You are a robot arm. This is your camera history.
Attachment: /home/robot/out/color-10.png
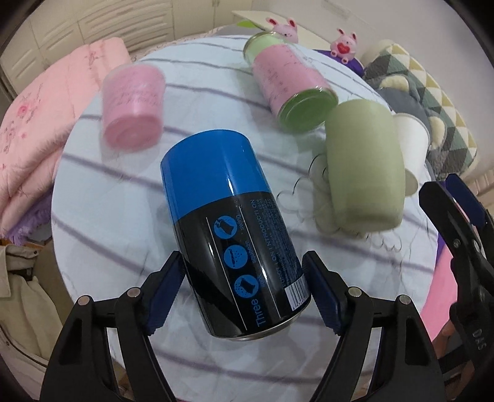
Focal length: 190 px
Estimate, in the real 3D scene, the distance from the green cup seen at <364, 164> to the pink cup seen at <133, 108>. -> approximately 18 cm
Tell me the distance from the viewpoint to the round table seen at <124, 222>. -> approximately 13 cm
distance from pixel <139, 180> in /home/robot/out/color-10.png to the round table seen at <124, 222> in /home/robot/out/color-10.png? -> approximately 4 cm
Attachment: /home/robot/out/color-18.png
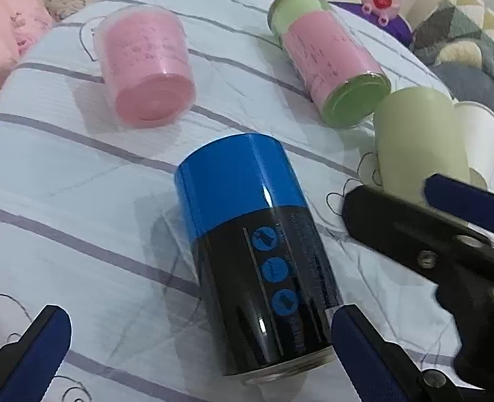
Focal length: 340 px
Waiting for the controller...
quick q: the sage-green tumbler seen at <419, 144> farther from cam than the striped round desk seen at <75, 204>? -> yes
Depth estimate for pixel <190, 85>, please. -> approximately 20 cm
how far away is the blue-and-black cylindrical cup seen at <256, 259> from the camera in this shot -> approximately 13 cm
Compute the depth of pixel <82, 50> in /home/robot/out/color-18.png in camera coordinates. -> approximately 25 cm
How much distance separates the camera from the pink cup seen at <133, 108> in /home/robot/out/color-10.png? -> approximately 12 cm
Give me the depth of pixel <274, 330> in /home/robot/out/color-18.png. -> approximately 12 cm
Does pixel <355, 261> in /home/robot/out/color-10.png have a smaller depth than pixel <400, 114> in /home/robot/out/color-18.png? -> yes
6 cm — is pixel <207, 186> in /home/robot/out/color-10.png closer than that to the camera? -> no
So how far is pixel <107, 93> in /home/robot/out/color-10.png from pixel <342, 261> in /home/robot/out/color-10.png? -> approximately 26 cm
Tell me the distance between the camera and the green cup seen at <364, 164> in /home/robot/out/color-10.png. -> approximately 12 cm
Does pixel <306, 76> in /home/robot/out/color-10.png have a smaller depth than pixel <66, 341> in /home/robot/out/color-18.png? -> no
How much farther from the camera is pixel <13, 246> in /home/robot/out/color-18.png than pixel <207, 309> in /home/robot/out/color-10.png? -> 8 cm
